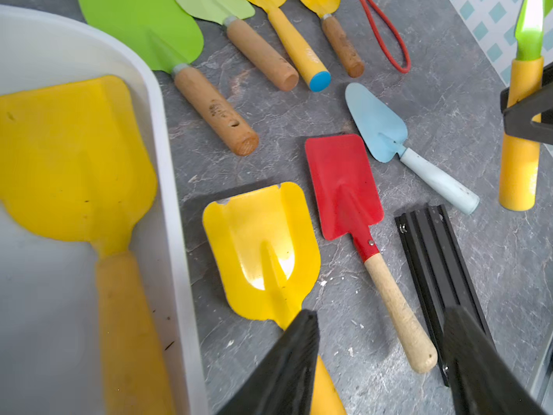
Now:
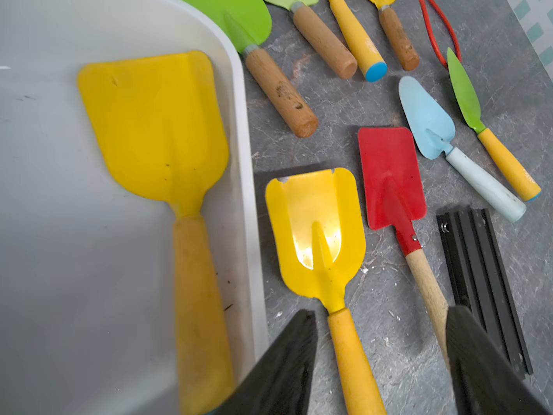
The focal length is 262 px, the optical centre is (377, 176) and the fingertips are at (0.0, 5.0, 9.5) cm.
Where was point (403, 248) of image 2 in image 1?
[361, 255]
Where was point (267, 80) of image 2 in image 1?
[199, 99]
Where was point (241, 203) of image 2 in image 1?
[166, 233]
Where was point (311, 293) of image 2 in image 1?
[264, 315]
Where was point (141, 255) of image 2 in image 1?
[58, 304]
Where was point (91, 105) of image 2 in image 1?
out of view
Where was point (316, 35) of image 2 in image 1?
[252, 49]
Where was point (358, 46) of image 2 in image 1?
[299, 57]
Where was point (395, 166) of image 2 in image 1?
[348, 174]
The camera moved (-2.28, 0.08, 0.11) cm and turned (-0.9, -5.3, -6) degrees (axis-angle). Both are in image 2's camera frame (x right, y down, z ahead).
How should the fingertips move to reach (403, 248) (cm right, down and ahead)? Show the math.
Match in image 1: (361, 255)
Lens distortion: small
Corrected for the turn = (361, 255) rotated by (0.9, 5.3, 6) degrees = (377, 249)
Parallax in x = 377 - 403 = -26 px
Pixels from centre = 377 - 377 = 0 px
Depth = (focal length · move right - pixels from centre · move ahead) / parallax = (262 · (-2.28) - 0 · 0.11) / (-26) = (-597.36 - 0) / (-26) = -597.36 / (-26) = 23.0 cm
Right of the camera ≈ 2.3 cm
Down from the camera ≈ 6.0 cm
Offset = (right, down, depth) - fingertips = (2.3, 6.0, 23.0) - (0.0, 5.0, 9.5) = (2.3, 1.0, 13.5) cm
Between the fingers? no
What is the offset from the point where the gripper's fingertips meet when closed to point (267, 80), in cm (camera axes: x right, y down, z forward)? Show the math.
Match in image 1: (199, 99)
Lens distortion: small
Corrected for the turn = (199, 99) rotated by (0.9, 5.3, 6) degrees = (240, 83)
Parallax in x = 240 - 267 = -27 px
Pixels from centre = 240 - 377 = -137 px
Depth = (focal length · move right - pixels from centre · move ahead) / parallax = (262 · (-2.28) - (-137) · 0.11) / (-27) = (-597.36 - (-15.07)) / (-27) = -582.29 / (-27) = 21.6 cm
Right of the camera ≈ -9.1 cm
Down from the camera ≈ -7.4 cm
Offset = (right, down, depth) - fingertips = (-9.1, -7.4, 21.6) - (0.0, 5.0, 9.5) = (-9.1, -12.4, 12.1) cm
Between the fingers? no
